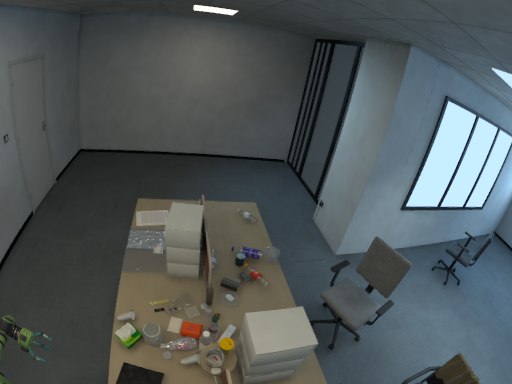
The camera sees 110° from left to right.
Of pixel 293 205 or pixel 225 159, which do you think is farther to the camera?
pixel 225 159

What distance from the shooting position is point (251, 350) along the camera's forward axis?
0.985 metres

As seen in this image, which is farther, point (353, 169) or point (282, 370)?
point (353, 169)

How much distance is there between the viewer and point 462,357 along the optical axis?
46.16 inches

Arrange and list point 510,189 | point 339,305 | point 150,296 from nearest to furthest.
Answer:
1. point 150,296
2. point 339,305
3. point 510,189

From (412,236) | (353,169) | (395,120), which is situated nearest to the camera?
(395,120)

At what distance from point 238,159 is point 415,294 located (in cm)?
407.5

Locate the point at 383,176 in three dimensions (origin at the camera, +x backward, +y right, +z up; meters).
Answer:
(-2.818, 1.468, 0.178)

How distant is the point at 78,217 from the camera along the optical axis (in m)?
2.976

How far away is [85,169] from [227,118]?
282.1 cm

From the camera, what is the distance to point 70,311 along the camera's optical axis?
187.6 cm

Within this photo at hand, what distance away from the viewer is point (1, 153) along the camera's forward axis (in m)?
1.960

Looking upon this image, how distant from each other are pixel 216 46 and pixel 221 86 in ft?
2.493

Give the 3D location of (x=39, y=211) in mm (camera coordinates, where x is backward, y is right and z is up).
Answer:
(-2847, -3026, -273)

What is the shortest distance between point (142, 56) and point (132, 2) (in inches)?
59.68

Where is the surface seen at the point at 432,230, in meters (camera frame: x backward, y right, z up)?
(-3.737, 2.951, -0.644)

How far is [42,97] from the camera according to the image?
2.732m

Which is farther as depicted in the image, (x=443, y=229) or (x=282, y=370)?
(x=443, y=229)

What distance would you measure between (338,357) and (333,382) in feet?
0.900

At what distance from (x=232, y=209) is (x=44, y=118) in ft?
10.252

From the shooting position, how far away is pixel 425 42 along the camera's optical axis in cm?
172.8

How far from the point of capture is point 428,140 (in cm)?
269.9

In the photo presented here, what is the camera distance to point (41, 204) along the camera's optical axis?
2.974 meters
